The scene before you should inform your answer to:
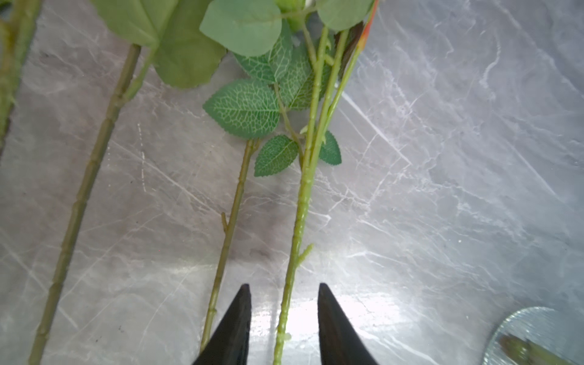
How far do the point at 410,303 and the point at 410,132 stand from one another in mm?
114

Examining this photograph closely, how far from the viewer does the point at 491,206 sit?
15.2 cm

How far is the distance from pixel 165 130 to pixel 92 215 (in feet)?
0.22

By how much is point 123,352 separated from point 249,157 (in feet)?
0.45

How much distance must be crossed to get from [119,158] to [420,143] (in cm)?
20.3

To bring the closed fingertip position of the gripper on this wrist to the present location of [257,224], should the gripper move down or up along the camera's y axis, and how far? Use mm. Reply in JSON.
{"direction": "up", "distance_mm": 22}

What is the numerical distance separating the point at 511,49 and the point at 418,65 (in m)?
0.08

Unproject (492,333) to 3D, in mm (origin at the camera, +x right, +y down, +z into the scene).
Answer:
(154, 106, 150)

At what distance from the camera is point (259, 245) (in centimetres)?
13.6

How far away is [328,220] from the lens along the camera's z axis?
140 millimetres

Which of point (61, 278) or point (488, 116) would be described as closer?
point (61, 278)

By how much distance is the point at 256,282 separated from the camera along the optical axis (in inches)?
5.32

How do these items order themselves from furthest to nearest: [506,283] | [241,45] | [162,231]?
[506,283] > [162,231] > [241,45]

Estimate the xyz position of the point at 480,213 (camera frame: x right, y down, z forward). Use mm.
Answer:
(145, 24, 151)

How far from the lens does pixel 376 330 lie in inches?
5.60

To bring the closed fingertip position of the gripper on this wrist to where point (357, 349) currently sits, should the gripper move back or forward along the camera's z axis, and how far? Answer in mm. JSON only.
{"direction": "back", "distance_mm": 34}

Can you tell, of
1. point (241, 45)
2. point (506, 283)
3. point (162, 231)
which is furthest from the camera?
point (506, 283)

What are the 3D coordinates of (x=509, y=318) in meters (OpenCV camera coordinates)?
(0.168, 0.097, 0.152)

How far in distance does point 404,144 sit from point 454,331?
13.3 centimetres

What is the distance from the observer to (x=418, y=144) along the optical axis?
148 mm

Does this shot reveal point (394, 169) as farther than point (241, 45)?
Yes

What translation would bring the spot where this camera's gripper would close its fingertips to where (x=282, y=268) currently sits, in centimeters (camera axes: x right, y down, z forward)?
(-0.1, 0.5, 4.3)

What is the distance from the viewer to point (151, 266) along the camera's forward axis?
0.13 m

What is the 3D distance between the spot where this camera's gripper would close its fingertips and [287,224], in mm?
49

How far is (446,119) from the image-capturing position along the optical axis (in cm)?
15.0

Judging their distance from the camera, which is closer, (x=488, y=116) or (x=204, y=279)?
(x=204, y=279)

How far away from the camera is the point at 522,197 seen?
155mm
